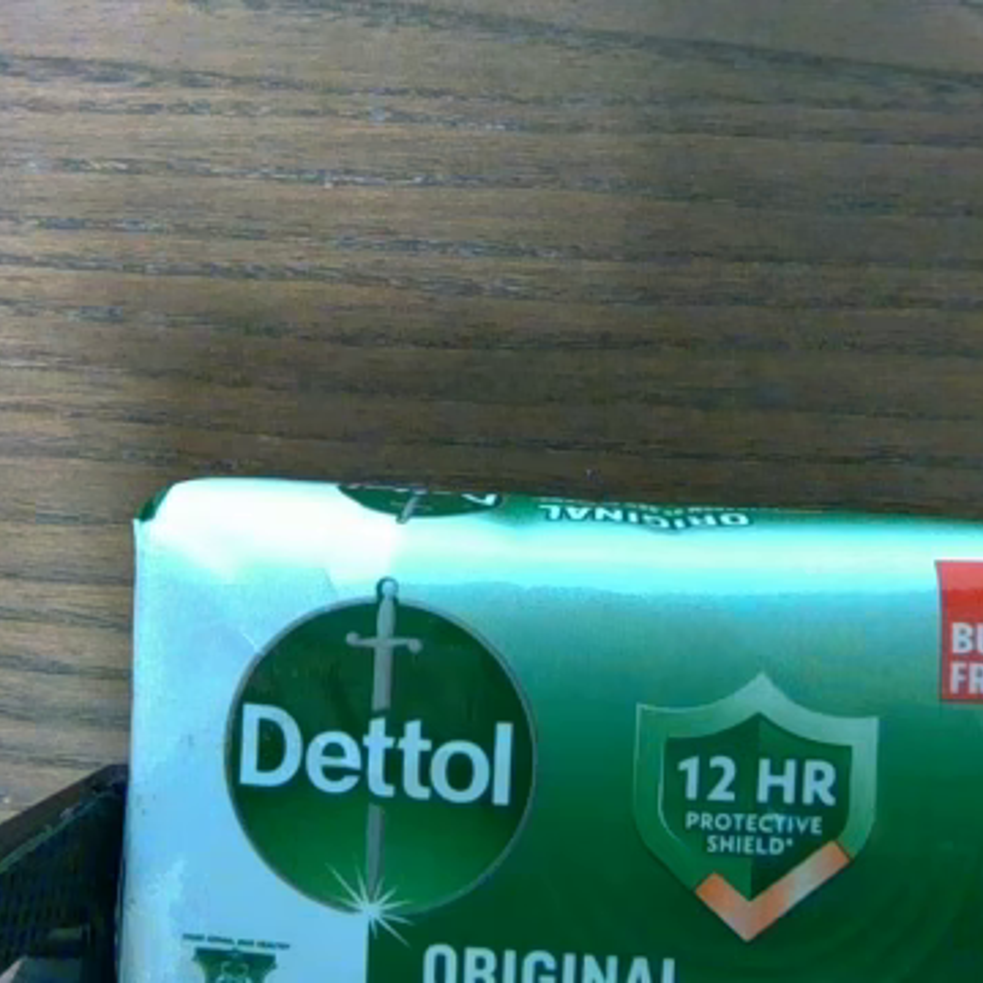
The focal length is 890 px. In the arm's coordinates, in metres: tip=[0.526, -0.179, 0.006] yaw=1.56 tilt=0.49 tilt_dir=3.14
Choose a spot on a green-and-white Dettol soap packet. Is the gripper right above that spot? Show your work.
Green-and-white Dettol soap packet: pixel (569, 741)
Where the gripper would land: (557, 807)
Offset right in the image ~ 0.002 m
Offset up in the image ~ 0.012 m
Image right, in the arm's axes = (cos(yaw), sin(yaw)) = (cos(1.56), sin(1.56)) = (0.011, 1.000)
Image up, in the arm's axes = (-sin(yaw), cos(yaw)) = (-1.000, 0.011)
Move = offset right * image right + offset up * image up = 0.002 * (0.011, 1.000) + 0.012 * (-1.000, 0.011) = (-0.012, 0.002) m
Target = tip + move = (0.526, -0.179) + (-0.012, 0.002) = (0.514, -0.177) m
Length of the move = sqrt((-0.012)**2 + 0.002**2) = 0.012 m
Lined up (within 0.02 m)? 0.012 < 0.02, so yes
